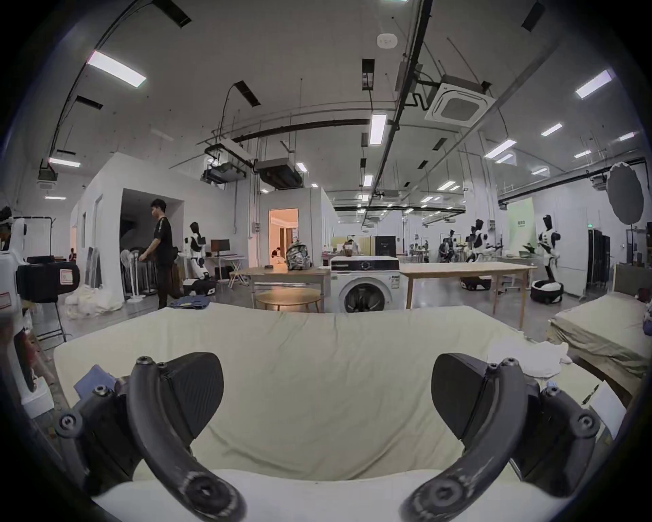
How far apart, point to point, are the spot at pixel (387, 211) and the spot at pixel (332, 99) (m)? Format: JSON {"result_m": 5.122}
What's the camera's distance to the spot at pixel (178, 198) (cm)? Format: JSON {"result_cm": 402.8}
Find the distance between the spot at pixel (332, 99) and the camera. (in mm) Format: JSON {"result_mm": 4377}
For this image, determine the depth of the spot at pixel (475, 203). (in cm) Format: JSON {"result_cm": 508.7}
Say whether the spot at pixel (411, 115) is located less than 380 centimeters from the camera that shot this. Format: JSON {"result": false}
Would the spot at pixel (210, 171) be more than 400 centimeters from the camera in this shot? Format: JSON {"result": true}
